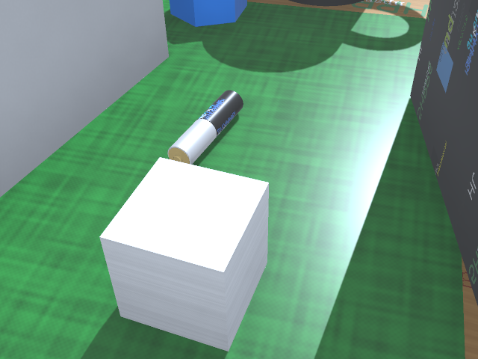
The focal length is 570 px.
- greater camera distance (the block at <189, 250>, the battery at <206, 128>): The battery.
- Euclidean distance the battery at <206, 128> to the block at <189, 250>: 9cm.
- spatial distance the point at <419, 226> to the point at <431, 113>: 5cm.
